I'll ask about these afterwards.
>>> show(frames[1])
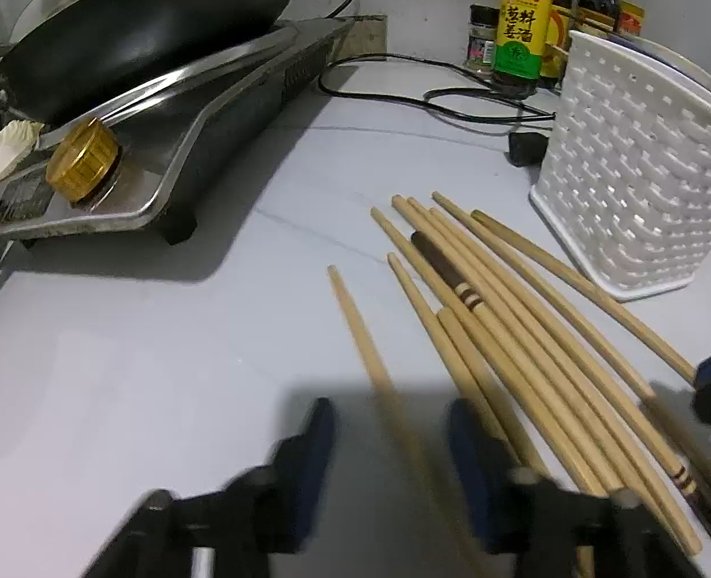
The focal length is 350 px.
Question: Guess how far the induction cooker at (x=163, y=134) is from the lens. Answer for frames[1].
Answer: approx. 14.0 cm

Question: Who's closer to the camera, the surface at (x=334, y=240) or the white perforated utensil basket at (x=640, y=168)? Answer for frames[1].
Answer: the white perforated utensil basket at (x=640, y=168)

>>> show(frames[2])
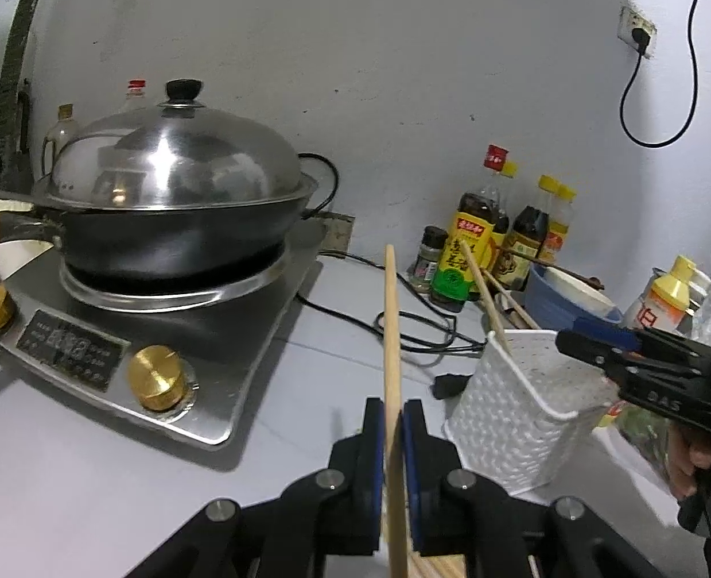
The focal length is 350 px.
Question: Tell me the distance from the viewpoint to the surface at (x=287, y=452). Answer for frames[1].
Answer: approx. 8.7 cm

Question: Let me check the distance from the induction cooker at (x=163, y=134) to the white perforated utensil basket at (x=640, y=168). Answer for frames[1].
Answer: approx. 21.6 cm

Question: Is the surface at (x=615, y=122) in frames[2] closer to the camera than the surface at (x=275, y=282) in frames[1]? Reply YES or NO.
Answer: NO

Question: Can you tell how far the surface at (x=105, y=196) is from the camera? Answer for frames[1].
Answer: approx. 13.0 cm

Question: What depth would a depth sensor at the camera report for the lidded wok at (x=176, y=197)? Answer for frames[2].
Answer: approx. 24.6 cm

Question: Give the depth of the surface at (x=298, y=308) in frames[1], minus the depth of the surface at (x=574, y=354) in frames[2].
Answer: -4.7 cm

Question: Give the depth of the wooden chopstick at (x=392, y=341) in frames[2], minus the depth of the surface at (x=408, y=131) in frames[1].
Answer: -12.6 cm

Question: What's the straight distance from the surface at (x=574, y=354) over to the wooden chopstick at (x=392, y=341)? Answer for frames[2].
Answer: approx. 15.2 cm

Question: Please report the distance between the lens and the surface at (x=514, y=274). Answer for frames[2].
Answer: approx. 55.8 cm

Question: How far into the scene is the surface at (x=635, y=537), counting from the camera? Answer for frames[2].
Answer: approx. 20.2 cm

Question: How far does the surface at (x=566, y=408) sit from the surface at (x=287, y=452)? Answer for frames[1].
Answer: approx. 10.6 cm

